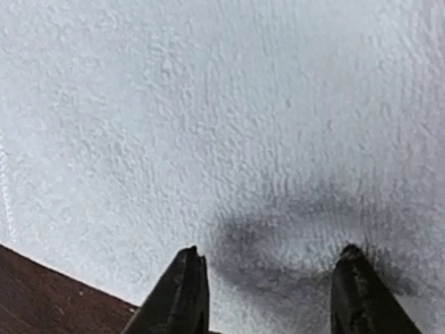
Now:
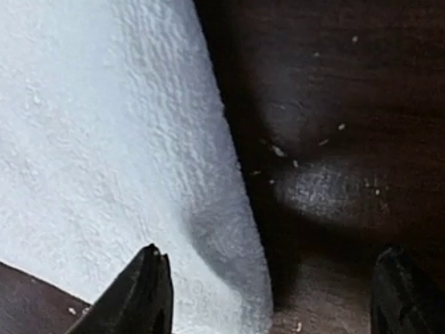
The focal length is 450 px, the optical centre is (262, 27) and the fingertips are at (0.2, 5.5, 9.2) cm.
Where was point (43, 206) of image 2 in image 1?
[138, 205]
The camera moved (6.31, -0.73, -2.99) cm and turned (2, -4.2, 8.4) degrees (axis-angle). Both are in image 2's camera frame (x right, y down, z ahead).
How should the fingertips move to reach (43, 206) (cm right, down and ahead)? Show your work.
Match in image 1: (138, 205)
Lens distortion: too large to triangulate
Depth by eye ≈ 13.0 cm
Right of the camera ≈ -7.3 cm
Down from the camera ≈ 6.0 cm
From the fingertips = (right, down, depth) - fingertips = (-7.3, 6.0, 13.0) - (0.2, 5.5, 9.2) = (-7.5, 0.5, 3.8) cm
Would the fingertips close on that exact spot? no
